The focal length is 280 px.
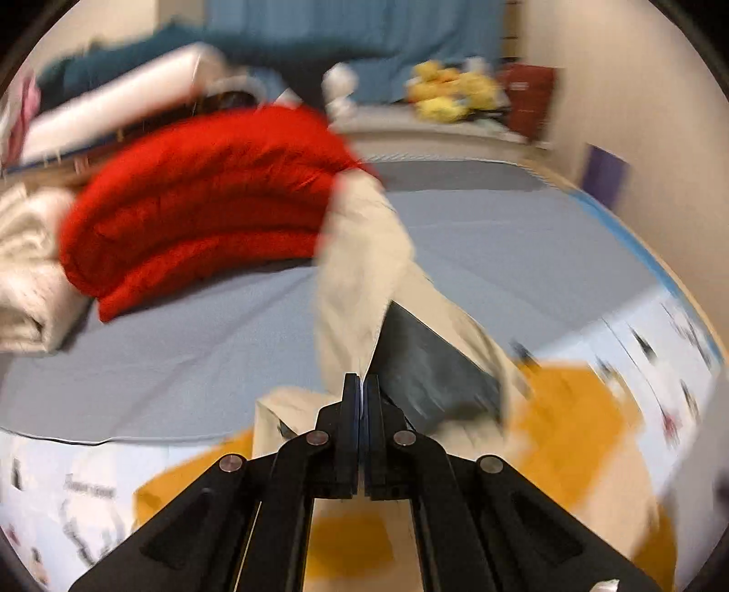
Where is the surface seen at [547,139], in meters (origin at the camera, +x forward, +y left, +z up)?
(0.874, -0.825, 0.760)

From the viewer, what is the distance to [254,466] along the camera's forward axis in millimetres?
69

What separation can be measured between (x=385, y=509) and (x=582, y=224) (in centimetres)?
84.9

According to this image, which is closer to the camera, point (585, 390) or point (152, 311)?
point (585, 390)

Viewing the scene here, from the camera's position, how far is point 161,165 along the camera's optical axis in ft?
0.880

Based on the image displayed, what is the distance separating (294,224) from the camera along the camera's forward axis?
436 mm

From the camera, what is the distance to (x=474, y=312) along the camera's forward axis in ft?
1.274

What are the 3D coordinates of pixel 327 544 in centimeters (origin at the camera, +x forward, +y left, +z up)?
(17.8, 3.1, -20.4)

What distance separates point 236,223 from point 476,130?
0.935m

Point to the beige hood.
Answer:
(365, 255)

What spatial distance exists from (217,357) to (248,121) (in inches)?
13.94

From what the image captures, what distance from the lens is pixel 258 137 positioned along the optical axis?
0.311 metres

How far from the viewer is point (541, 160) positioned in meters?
0.952

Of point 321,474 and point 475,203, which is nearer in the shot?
point 321,474

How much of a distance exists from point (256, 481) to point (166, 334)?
408 mm

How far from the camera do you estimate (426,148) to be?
870 millimetres

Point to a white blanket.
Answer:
(23, 283)

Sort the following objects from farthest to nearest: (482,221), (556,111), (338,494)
(556,111), (482,221), (338,494)

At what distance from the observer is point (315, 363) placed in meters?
0.339
